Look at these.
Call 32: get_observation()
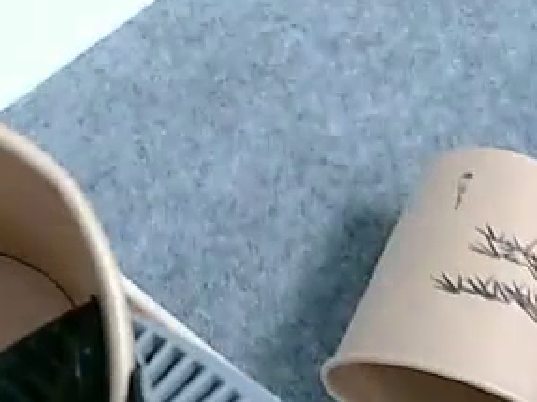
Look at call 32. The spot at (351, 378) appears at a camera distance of 29.8 centimetres.
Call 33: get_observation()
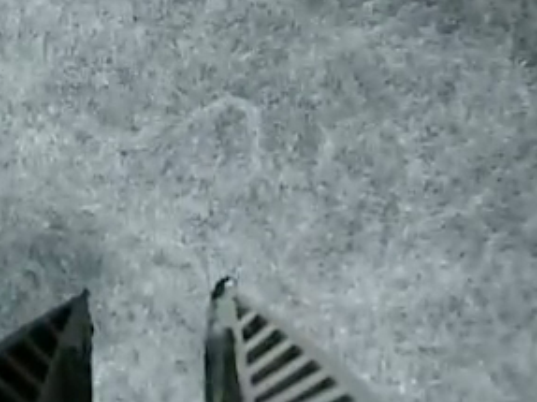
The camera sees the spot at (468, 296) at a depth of 15.9 centimetres.
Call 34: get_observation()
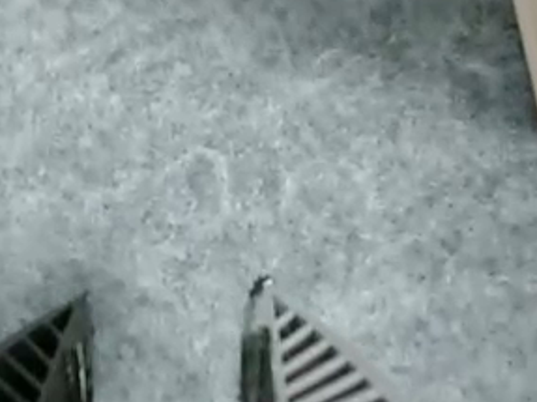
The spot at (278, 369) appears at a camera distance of 11.0 centimetres.
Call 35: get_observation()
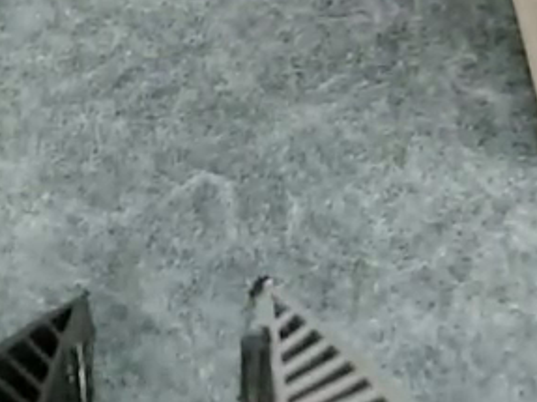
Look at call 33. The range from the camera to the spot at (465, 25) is 16.3 centimetres.
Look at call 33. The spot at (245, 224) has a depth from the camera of 15.9 centimetres.
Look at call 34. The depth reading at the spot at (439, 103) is 17.8 centimetres.
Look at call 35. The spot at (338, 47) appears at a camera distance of 18.2 centimetres.
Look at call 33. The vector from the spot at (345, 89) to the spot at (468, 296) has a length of 4.3 centimetres.
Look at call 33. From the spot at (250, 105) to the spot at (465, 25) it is 4.2 centimetres.
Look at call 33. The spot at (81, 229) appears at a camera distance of 15.8 centimetres.
